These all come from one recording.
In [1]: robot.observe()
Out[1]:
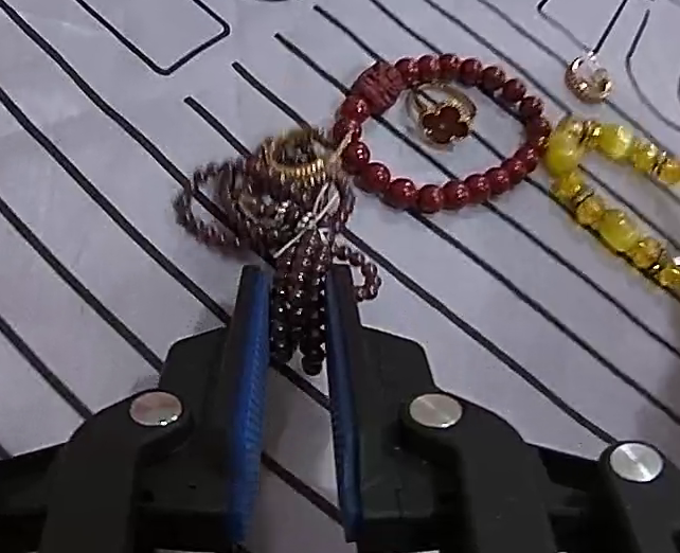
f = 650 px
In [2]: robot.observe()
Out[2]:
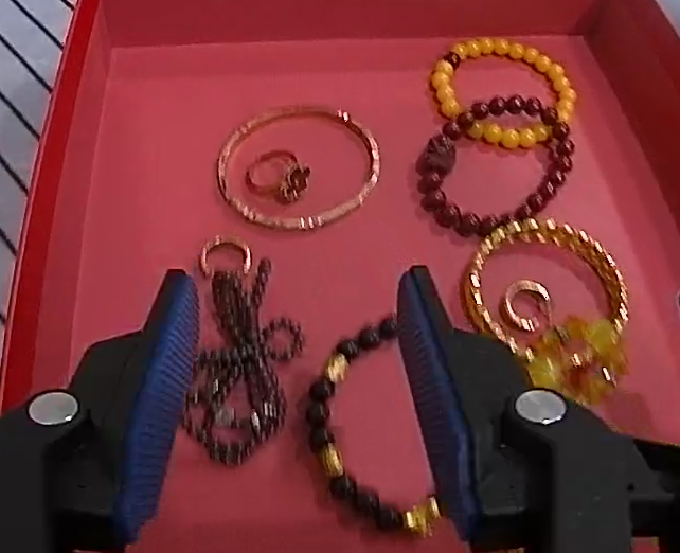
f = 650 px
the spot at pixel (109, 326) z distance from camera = 8 in
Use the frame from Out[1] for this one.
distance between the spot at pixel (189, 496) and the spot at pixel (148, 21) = 6 in
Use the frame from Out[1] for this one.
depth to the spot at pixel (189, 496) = 3 in
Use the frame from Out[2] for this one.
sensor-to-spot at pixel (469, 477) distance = 3 in
